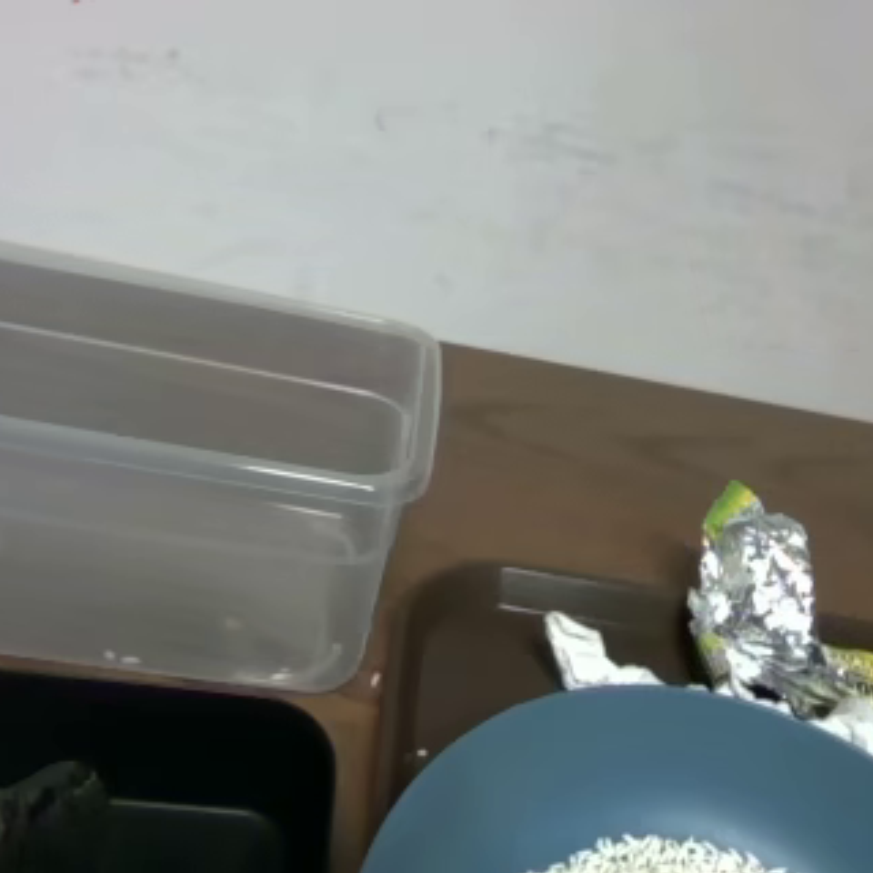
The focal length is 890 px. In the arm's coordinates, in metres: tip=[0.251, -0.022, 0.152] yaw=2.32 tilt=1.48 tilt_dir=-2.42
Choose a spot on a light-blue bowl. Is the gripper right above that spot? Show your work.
Light-blue bowl: pixel (593, 765)
Where the gripper would land: below the picture
Gap right in the picture ≈ 0.060 m
Gap up in the picture ≈ 0.133 m
Picture right, in the arm's axes = (cos(yaw), sin(yaw)) = (cos(2.32), sin(2.32)) = (-0.681, 0.732)
Picture up, in the arm's axes = (-sin(yaw), cos(yaw)) = (-0.732, -0.681)
Move = gap right × picture right + gap up × picture up = 0.060 × (-0.681, 0.732) + 0.133 × (-0.732, -0.681) = (-0.138, -0.047) m
Goal = tip + move = (0.251, -0.022) + (-0.138, -0.047) = (0.113, -0.069) m
Distance to move = √((-0.138)² + (-0.047)²) = 0.146 m
Lined up (within 0.02 m)? 0.146 ≥ 0.02, so no
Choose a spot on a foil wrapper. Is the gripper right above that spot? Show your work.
Foil wrapper: pixel (757, 631)
Where the gripper would land: below the picture
Gap right in the picture ≈ 0.134 m
Gap up in the picture ≈ 0.214 m
Picture right, in the arm's axes = (cos(yaw), sin(yaw)) = (cos(2.32), sin(2.32)) = (-0.681, 0.732)
Picture up, in the arm's axes = (-sin(yaw), cos(yaw)) = (-0.732, -0.681)
Move = gap right × picture right + gap up × picture up = 0.134 × (-0.681, 0.732) + 0.214 × (-0.732, -0.681) = (-0.248, -0.048) m
Goal = tip + move = (0.251, -0.022) + (-0.248, -0.048) = (0.003, -0.070) m
Distance to move = √((-0.248)² + (-0.048)²) = 0.253 m
Lined up (within 0.02 m)? 0.253 ≥ 0.02, so no
